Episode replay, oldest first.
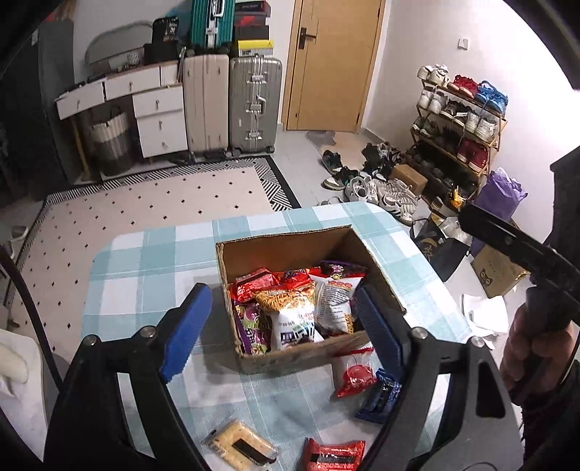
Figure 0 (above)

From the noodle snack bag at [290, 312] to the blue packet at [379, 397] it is 7.0 inches.
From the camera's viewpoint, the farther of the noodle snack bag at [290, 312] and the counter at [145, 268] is the counter.
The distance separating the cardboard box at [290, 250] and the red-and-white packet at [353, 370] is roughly 7.7 inches.
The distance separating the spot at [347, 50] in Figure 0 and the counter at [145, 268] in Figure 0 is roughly 93.7 inches.
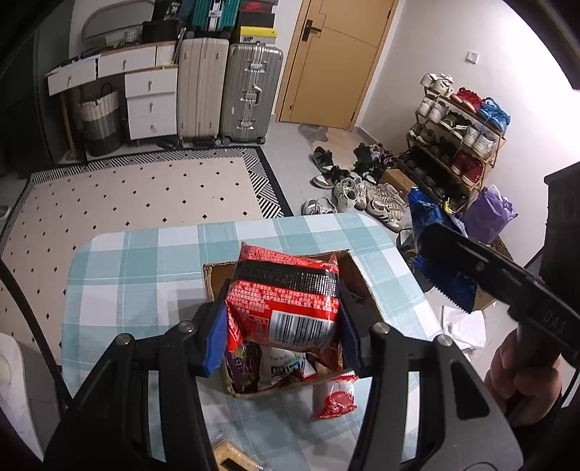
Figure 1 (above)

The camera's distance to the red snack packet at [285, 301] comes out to 3.5 inches.
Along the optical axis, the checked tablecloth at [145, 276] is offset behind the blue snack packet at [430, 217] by 8.0 inches.
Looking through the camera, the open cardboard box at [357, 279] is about 11.5 inches away.
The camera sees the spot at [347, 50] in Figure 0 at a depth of 63.6 inches.
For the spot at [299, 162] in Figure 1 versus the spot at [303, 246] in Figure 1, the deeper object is the spot at [299, 162] in Figure 1.
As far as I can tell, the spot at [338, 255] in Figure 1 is 12.2 inches from the camera.
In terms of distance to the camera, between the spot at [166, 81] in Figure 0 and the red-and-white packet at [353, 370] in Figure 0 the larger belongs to the spot at [166, 81] in Figure 0.
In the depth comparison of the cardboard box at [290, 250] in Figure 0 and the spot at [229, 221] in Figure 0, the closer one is the cardboard box at [290, 250] in Figure 0.
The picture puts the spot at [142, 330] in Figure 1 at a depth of 10.1 inches.
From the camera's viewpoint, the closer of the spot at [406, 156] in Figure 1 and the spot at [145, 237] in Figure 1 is the spot at [145, 237] in Figure 1.
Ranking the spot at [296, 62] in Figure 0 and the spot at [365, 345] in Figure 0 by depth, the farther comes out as the spot at [296, 62] in Figure 0.
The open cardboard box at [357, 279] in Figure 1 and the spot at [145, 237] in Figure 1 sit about 14.7 inches from each other.
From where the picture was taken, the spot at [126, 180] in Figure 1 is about 41.8 inches away.
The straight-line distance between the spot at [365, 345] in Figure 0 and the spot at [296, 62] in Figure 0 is 83.9 inches.
